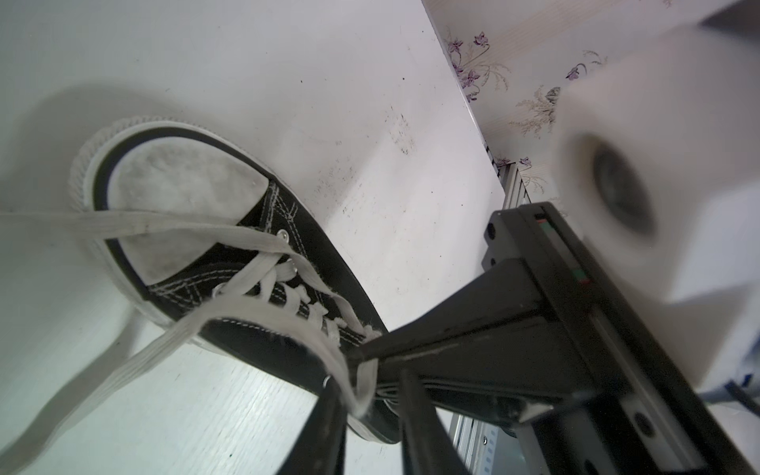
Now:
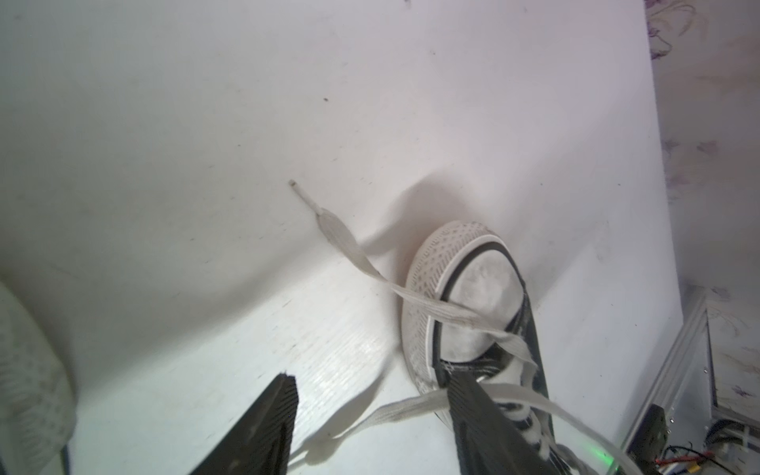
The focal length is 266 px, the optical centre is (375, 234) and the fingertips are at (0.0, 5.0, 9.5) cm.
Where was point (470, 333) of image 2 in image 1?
[163, 240]
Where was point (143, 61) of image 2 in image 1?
out of view
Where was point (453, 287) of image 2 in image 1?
[107, 191]
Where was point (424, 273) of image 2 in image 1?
[70, 187]
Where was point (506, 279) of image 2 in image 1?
[217, 170]
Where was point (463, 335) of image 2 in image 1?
[154, 246]
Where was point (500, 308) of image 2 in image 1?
[216, 203]
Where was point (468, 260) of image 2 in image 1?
[120, 152]
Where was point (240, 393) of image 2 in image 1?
out of view
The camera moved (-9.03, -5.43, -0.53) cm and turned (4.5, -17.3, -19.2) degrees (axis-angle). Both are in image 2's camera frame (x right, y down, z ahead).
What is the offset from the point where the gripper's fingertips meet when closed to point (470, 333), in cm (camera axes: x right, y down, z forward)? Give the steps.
In image 1: (163, 240)
Lens distortion: small
Corrected for the turn = (163, 240) rotated by (-4.5, 17.3, 19.2) degrees = (276, 211)
Parallax in x = 276 - 470 = -194 px
Pixels from centre = 276 - 375 = -99 px
Depth = (focal length * move right - pixels from centre * move ahead) / parallax = (266 * (-9.03) - (-99) * (-0.53)) / (-194) = (-2401.98 - 52.47) / (-194) = -2454.45 / (-194) = 12.7 cm
Right of the camera ~ 4.5 cm
Down from the camera ~ 4.4 cm
From the fingertips = (right, down, depth) - fingertips = (4.5, 4.4, 12.7) - (0.0, 5.0, 9.5) = (4.5, -0.6, 3.2) cm
If I closed now, would that point be between the fingertips? no
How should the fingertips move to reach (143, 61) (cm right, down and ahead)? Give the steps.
In image 1: out of view, so can't triangulate
Depth ~ 9.4 cm
Right of the camera ~ -8.2 cm
Down from the camera ~ -5.8 cm
From the fingertips = (right, down, depth) - fingertips = (-8.2, -5.8, 9.4) - (0.0, 5.0, 9.5) = (-8.2, -10.8, -0.1) cm
If I closed now, would that point be between the fingertips? no
